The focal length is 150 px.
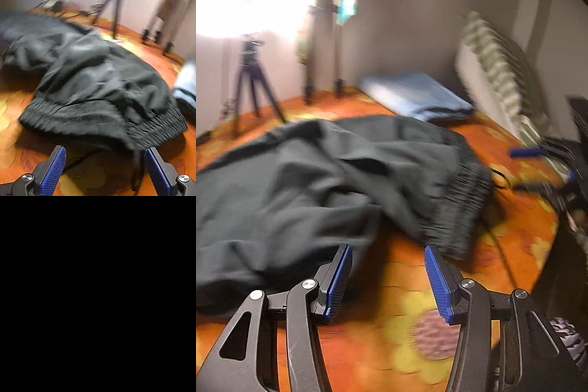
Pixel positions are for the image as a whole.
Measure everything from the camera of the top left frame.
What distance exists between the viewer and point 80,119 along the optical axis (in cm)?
17.7

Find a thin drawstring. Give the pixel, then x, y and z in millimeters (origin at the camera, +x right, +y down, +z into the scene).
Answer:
(136,170), at (50, 96, 172)

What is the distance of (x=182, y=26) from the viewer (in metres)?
0.417

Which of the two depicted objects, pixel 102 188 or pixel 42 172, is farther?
pixel 102 188

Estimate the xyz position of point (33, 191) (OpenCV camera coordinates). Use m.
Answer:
(-0.036, 0.049, 0.061)

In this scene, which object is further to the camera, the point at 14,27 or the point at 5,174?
the point at 14,27

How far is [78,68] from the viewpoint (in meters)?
0.235

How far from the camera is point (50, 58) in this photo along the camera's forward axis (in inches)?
9.96

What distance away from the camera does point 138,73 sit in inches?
11.20

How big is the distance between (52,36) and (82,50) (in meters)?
0.111

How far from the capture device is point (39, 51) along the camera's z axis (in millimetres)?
254

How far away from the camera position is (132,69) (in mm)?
294

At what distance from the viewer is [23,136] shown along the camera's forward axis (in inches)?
7.20

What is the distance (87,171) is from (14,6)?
139.3 centimetres

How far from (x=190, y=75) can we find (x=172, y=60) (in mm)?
129

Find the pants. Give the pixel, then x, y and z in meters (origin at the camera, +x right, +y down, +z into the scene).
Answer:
(94,82), at (-0.005, -0.024, 0.224)

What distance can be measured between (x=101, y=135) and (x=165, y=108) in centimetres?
12.2

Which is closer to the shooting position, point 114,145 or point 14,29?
point 114,145

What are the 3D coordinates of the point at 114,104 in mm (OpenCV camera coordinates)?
(22, 9, 202)
